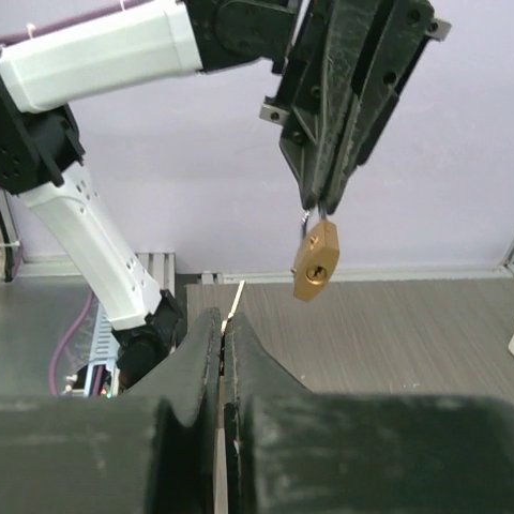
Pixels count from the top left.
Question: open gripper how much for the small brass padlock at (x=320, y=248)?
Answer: Approx. 1.8 centimetres

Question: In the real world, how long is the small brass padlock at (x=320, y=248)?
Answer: Approx. 3.6 centimetres

